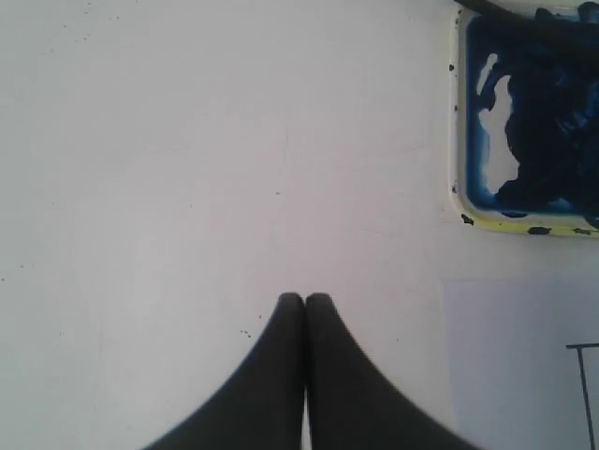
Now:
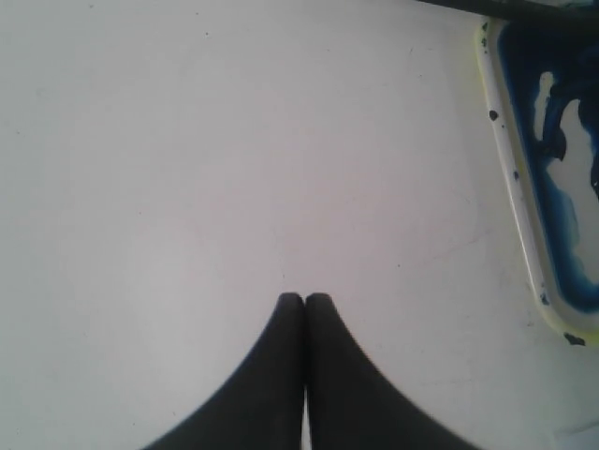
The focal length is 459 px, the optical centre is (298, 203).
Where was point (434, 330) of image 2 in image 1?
[378, 198]
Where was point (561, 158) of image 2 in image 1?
[489, 109]
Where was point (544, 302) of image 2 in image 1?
[453, 191]
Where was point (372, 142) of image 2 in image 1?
[369, 69]
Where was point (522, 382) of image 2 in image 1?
[427, 244]
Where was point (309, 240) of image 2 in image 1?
[310, 121]
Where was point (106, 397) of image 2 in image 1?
[147, 186]
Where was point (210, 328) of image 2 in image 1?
[229, 160]
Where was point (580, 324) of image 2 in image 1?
[474, 213]
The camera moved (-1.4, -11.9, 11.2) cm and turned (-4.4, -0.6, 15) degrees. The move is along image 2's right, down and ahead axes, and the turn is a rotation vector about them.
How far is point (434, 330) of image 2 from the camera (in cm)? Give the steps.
Same point in image 1: (378, 198)
Lens distortion: small
With the camera's turn undone = (378, 198) rotated by (4.4, 0.6, -15) degrees = (375, 142)
Disparity in y = 142 - 330 = -188 px
Pixels from centre = 142 - 203 = -61 px
Depth = (focal length * move down - pixels from centre * move ahead) / disparity = (459 * (-11.9) - (-61) * 11.2) / (-188) = (-5462.1 - (-683.2)) / (-188) = -4778.9 / (-188) = 25.4 cm
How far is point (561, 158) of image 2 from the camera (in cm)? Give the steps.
Same point in image 1: (489, 109)
Lens distortion: small
With the camera's turn undone = (489, 109) rotated by (4.4, 0.6, -15) degrees = (463, 23)
Disparity in y = 23 - 158 = -135 px
Pixels from centre = 23 - 203 = -180 px
Depth = (focal length * move down - pixels from centre * move ahead) / disparity = (459 * (-11.9) - (-180) * 11.2) / (-135) = (-5462.1 - (-2016)) / (-135) = -3446.1 / (-135) = 25.5 cm
